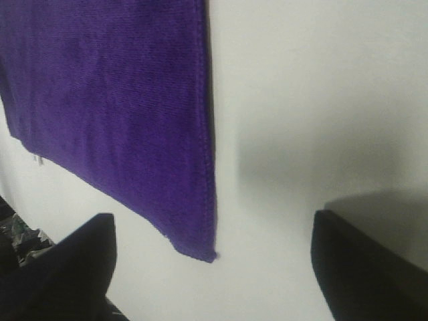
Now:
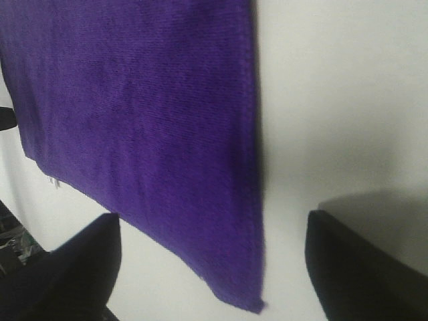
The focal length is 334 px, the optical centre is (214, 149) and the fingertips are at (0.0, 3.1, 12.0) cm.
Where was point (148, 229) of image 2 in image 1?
[121, 196]
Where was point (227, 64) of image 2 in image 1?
[183, 36]
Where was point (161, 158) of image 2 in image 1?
[130, 128]
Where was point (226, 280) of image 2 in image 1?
[184, 235]
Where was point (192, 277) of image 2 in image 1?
[158, 236]
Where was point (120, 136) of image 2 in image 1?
[95, 109]
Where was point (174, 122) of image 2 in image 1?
[140, 93]
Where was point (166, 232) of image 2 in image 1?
[136, 198]
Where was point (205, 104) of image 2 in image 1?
[166, 74]
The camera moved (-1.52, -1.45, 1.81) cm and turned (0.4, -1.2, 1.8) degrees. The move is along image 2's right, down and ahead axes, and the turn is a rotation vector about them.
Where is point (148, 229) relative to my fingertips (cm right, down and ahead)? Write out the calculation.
Match in image 1: (121, 196)
Lens distortion: small
Without the rotation = (121, 196) rotated by (-0.4, 1.2, -1.8) degrees = (130, 201)
Shift in y = 201 - 229 = -28 px
Pixels from centre = 201 - 149 = 52 px
Depth = (focal length · move down - pixels from centre · move ahead) / shift = (334 · (-1.45) - 52 · 1.81) / (-28) = (-484.3 - 94.12) / (-28) = -578.42 / (-28) = 20.7 cm
Right of the camera = (x - centre x) · depth / focal length = (148 - 214) · 20.7 / 334 = -4.1 cm
Down from the camera = (y - centre y) · depth / focal length = (229 - 149) · 20.7 / 334 = 5.0 cm
From the fingertips = (right, down, depth) - fingertips = (-4.1, 5.0, 20.7) - (0.0, 3.1, 12.0) = (-4.1, 1.9, 8.7) cm
Is that point where the fingertips would close? no
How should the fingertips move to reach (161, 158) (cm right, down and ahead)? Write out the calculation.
Match in image 1: (130, 128)
Lens distortion: small
Without the rotation = (130, 128) rotated by (-0.4, 1.2, -1.8) degrees = (137, 133)
Shift in y = 133 - 158 = -25 px
Pixels from centre = 133 - 149 = -16 px
Depth = (focal length · move down - pixels from centre · move ahead) / shift = (334 · (-1.45) - (-16) · 1.81) / (-25) = (-484.3 - (-28.96)) / (-25) = -455.34 / (-25) = 18.2 cm
Right of the camera = (x - centre x) · depth / focal length = (161 - 214) · 18.2 / 334 = -2.9 cm
Down from the camera = (y - centre y) · depth / focal length = (158 - 149) · 18.2 / 334 = 0.5 cm
From the fingertips = (right, down, depth) - fingertips = (-2.9, 0.5, 18.2) - (0.0, 3.1, 12.0) = (-2.9, -2.6, 6.2) cm
Is that point where the fingertips would close? no
